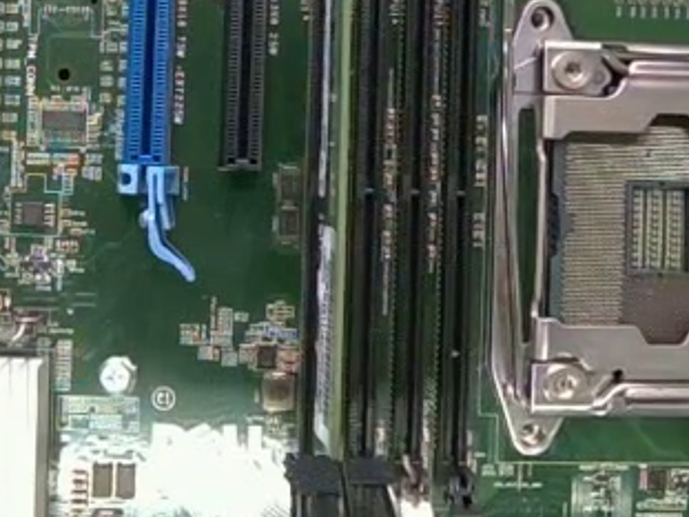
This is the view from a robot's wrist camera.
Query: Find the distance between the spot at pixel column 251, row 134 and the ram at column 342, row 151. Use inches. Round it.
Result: about 1 inch
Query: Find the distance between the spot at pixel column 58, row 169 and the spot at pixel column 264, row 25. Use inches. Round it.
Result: about 2 inches
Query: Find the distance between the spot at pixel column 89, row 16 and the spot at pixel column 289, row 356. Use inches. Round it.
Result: about 3 inches
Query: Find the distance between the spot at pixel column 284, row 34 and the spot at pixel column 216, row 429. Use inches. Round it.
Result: about 4 inches
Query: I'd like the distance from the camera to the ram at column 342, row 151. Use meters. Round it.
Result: about 0.17 meters
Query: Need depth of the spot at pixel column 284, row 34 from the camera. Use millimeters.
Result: about 192 millimeters
